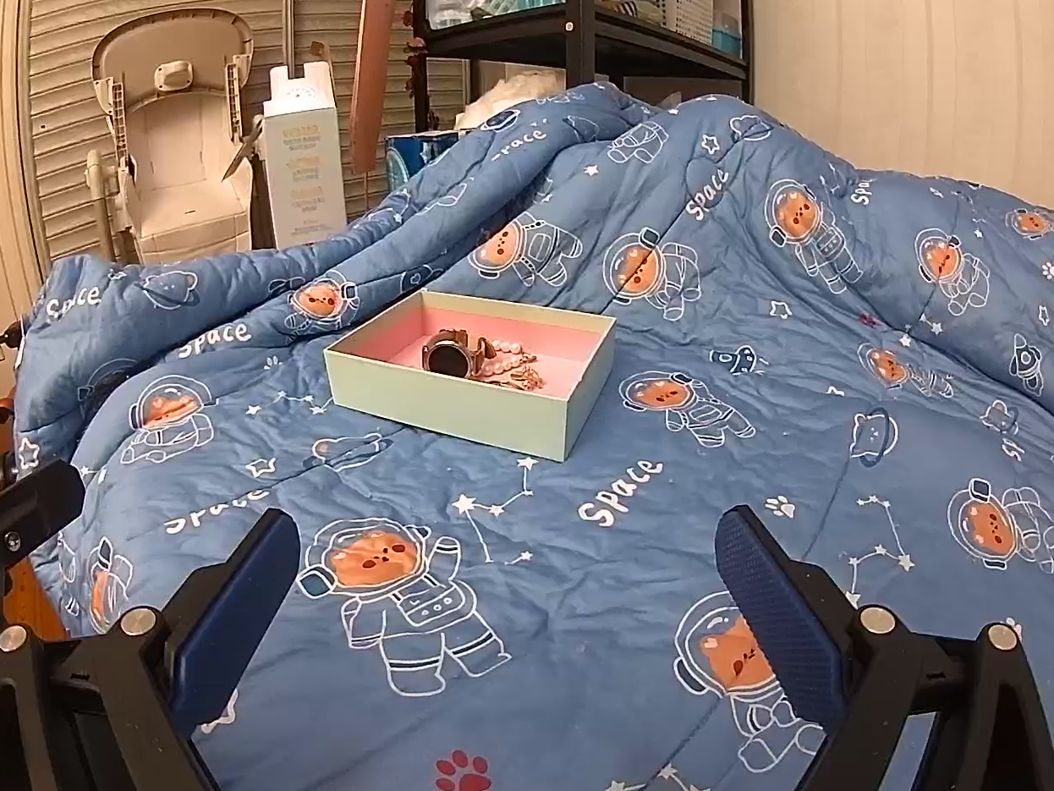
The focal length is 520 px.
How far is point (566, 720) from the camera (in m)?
0.17
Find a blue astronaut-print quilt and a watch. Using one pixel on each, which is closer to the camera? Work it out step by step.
Blue astronaut-print quilt: pixel (507, 690), depth ≈ 18.8 cm
Watch: pixel (447, 354), depth ≈ 42.9 cm
Compare the depths: 18.8 < 42.9
Closer to the camera: blue astronaut-print quilt
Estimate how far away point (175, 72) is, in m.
1.02
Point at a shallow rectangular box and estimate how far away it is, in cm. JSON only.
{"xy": [376, 374], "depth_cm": 37.8}
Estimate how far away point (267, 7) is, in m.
1.23
